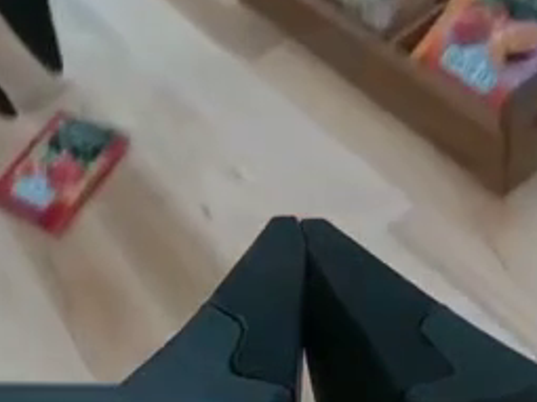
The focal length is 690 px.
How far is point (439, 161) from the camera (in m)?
0.354
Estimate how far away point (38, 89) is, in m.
0.483
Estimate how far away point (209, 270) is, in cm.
35.0
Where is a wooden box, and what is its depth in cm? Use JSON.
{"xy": [506, 139], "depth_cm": 30.3}
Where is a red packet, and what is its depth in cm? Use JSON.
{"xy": [51, 179], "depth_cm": 41.8}
